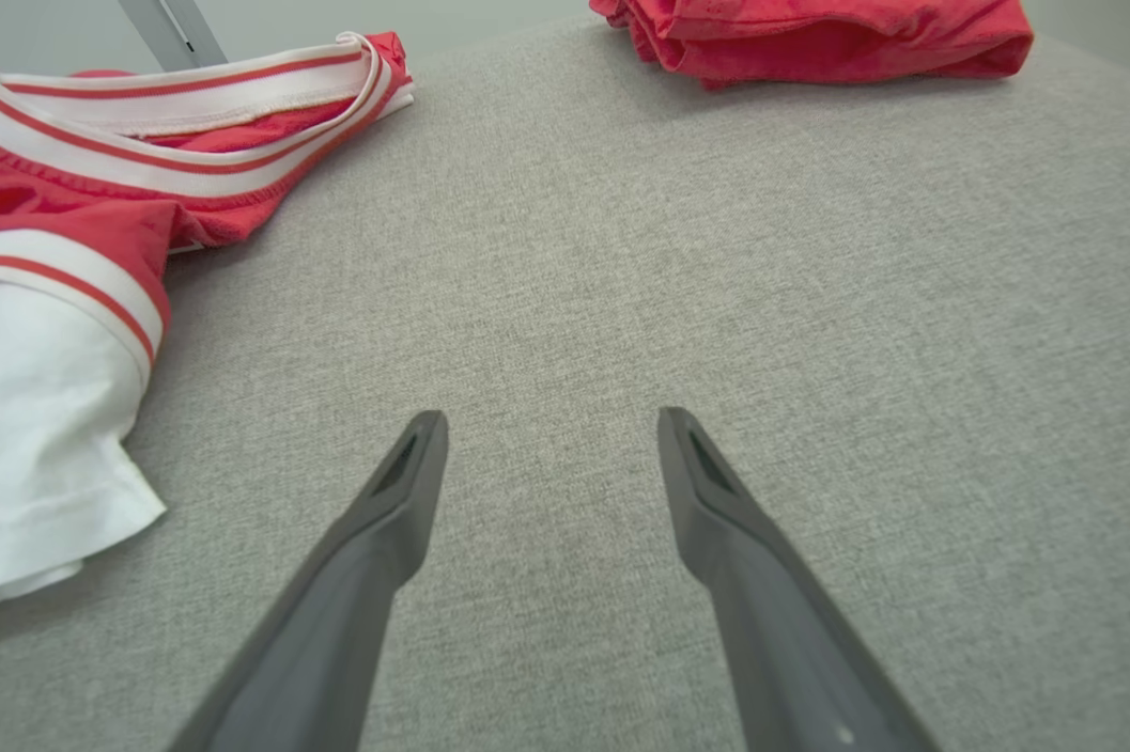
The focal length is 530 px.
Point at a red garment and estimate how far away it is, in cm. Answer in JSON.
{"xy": [810, 41], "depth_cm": 20.4}
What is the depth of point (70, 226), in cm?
16.2
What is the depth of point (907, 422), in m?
0.129
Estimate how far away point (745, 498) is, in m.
0.082
